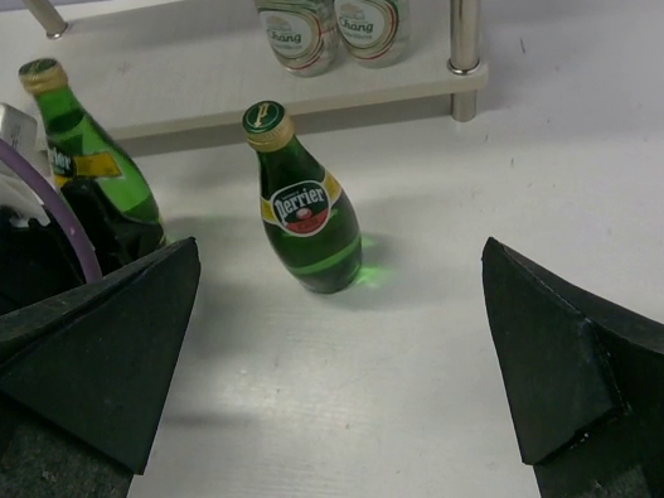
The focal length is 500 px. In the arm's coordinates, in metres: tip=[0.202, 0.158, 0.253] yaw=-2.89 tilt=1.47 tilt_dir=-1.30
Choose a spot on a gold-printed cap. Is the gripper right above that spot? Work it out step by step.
Gold-printed cap: at (40, 76)
Where the gripper would land: (416, 412)
Offset right in the image ≈ -0.195 m
Offset up in the image ≈ 0.154 m
Image right, in the arm's axes = (cos(yaw), sin(yaw)) = (cos(-2.89), sin(-2.89)) = (-0.969, -0.249)
Image up, in the arm's axes = (-sin(yaw), cos(yaw)) = (0.249, -0.969)
Move = offset right × image right + offset up × image up = -0.195 × (-0.969, -0.249) + 0.154 × (0.249, -0.969) = (0.227, -0.101) m
Goal = tip + move = (0.202, 0.158) + (0.227, -0.101) = (0.429, 0.057) m
Distance to move = √(0.227² + (-0.101)²) = 0.248 m
Lined up (within 0.02 m)? 0.248 ≥ 0.02, so no
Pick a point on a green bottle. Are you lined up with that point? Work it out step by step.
Green bottle: at (83, 151)
Where the gripper would land: (416, 412)
Offset right in the image ≈ -0.197 m
Offset up in the image ≈ 0.137 m
Image right, in the arm's axes = (cos(yaw), sin(yaw)) = (cos(-2.89), sin(-2.89)) = (-0.969, -0.249)
Image up, in the arm's axes = (-sin(yaw), cos(yaw)) = (0.249, -0.969)
Move = offset right × image right + offset up × image up = -0.197 × (-0.969, -0.249) + 0.137 × (0.249, -0.969) = (0.225, -0.084) m
Goal = tip + move = (0.202, 0.158) + (0.225, -0.084) = (0.427, 0.074) m
Distance to move = √(0.225² + (-0.084)²) = 0.240 m
Lined up (within 0.02 m)? 0.240 ≥ 0.02, so no
